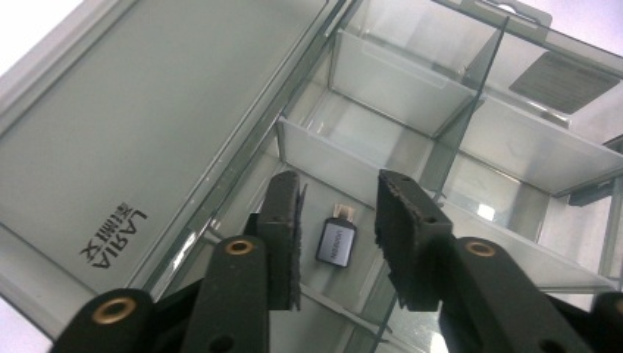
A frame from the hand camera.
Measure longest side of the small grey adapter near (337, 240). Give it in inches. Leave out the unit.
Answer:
1.1
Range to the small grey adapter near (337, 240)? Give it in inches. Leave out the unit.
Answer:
5.5
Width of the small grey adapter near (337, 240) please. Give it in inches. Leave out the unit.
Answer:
0.5
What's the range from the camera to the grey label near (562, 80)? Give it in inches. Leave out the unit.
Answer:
6.0
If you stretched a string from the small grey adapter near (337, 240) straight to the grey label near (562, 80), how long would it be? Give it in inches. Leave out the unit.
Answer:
5.2
